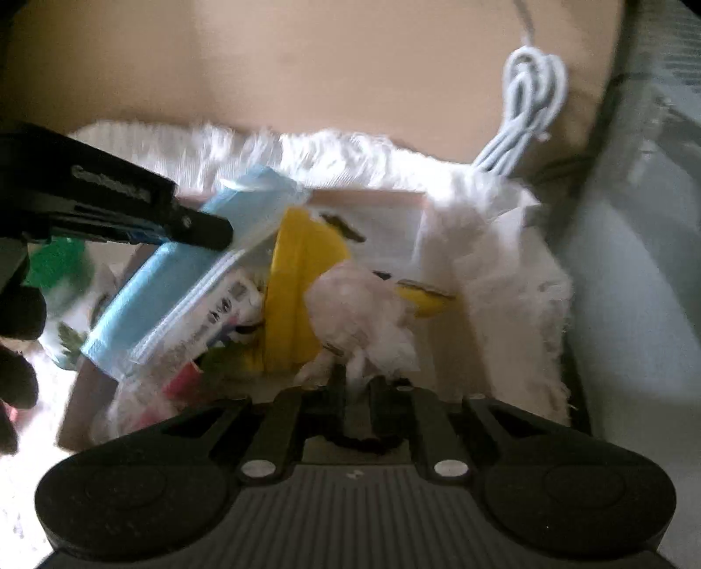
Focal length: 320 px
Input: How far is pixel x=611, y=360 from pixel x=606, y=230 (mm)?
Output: 83 mm.
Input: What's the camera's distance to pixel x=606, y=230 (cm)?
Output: 16.2 cm.
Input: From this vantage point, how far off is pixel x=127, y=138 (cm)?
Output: 22.7 cm.
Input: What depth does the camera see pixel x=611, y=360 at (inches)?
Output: 5.6 in.
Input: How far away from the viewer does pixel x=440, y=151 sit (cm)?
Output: 26.1 cm.
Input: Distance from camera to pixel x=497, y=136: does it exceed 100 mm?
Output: Yes.
